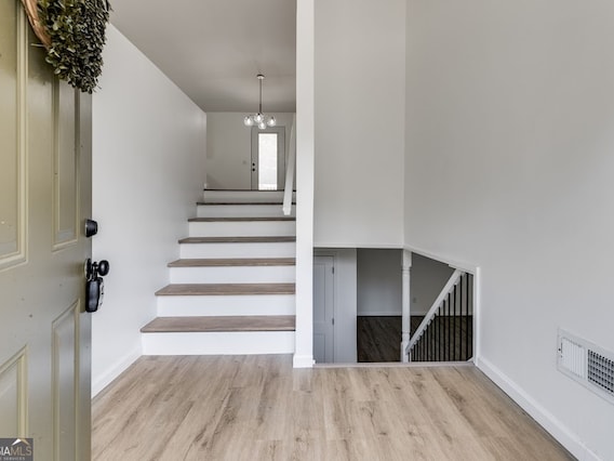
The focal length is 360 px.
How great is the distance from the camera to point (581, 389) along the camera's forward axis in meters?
1.49

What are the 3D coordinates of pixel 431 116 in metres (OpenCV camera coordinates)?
(1.08, -0.98, 3.10)

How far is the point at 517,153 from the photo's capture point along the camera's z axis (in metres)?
1.91

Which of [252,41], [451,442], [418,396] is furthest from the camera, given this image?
[252,41]

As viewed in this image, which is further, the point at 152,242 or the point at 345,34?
the point at 345,34

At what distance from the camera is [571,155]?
1529 mm

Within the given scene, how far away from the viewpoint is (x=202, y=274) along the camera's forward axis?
10.6 ft

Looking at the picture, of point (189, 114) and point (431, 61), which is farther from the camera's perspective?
point (189, 114)

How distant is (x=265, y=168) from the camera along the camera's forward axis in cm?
878

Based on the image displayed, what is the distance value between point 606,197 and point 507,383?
46.4 inches

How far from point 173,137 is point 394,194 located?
2281mm

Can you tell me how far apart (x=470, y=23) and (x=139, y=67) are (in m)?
2.28

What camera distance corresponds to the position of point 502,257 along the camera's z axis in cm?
206

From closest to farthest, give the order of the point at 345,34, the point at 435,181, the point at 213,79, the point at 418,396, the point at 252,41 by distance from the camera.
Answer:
the point at 418,396, the point at 435,181, the point at 345,34, the point at 252,41, the point at 213,79

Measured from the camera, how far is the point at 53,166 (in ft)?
2.94

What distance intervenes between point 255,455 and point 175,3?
4.09 meters

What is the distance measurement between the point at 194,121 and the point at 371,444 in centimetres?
361

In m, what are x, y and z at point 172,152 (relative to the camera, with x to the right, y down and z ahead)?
(-1.23, -0.72, 3.31)

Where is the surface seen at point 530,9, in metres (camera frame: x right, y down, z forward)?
(1.12, -1.11, 1.80)

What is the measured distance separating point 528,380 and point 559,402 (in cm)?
23

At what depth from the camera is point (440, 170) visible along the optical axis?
9.65 feet

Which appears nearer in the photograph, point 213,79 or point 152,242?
point 152,242

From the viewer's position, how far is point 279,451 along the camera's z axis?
61.5 inches
